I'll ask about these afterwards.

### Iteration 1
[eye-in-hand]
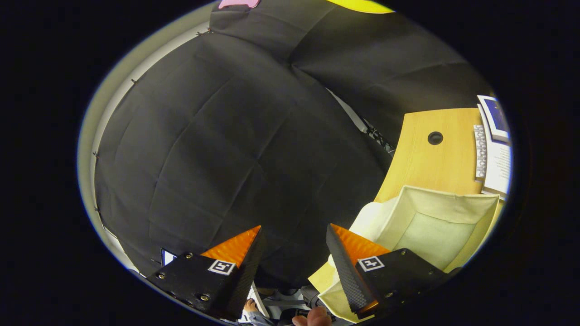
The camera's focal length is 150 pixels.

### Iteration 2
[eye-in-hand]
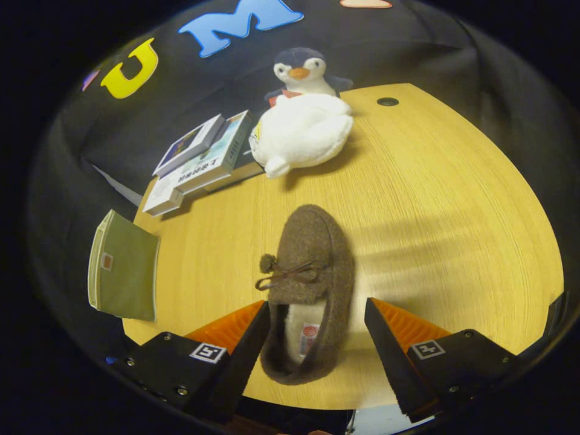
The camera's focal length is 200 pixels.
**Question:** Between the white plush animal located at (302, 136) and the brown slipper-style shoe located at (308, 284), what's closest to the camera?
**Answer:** The brown slipper-style shoe.

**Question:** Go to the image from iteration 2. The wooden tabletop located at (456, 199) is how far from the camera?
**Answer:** 202 mm.

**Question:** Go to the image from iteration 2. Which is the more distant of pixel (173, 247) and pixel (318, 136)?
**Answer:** Pixel (173, 247).

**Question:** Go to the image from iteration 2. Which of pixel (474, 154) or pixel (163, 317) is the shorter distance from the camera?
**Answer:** Pixel (474, 154).

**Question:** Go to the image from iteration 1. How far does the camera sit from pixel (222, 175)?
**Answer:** 631 mm.

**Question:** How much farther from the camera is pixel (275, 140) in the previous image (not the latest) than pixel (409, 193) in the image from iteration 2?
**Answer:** 456 mm.

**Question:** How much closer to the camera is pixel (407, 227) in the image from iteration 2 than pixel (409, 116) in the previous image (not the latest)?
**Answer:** 217 mm.

